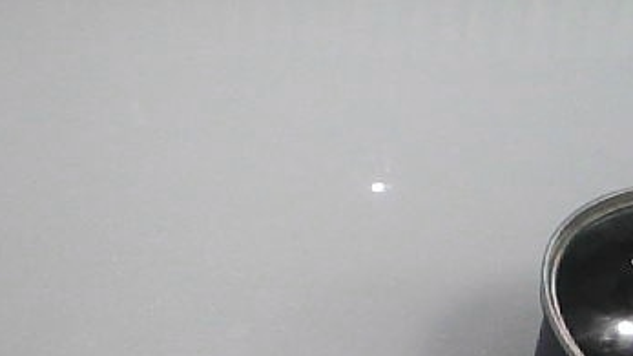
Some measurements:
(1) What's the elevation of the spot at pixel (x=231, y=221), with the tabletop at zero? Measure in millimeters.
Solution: roughly 0 mm
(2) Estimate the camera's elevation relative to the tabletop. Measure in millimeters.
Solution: roughly 350 mm
